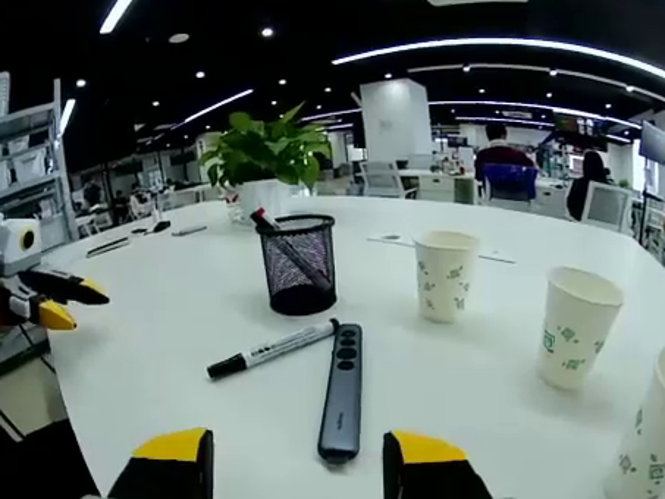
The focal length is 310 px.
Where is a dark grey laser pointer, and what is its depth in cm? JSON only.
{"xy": [341, 392], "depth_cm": 20.5}
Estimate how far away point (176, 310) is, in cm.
39.9
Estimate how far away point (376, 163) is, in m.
3.11
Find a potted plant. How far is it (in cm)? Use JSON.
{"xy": [262, 165], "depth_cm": 73.9}
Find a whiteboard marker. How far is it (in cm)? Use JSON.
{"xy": [272, 350], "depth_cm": 27.1}
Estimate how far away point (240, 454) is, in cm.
18.0
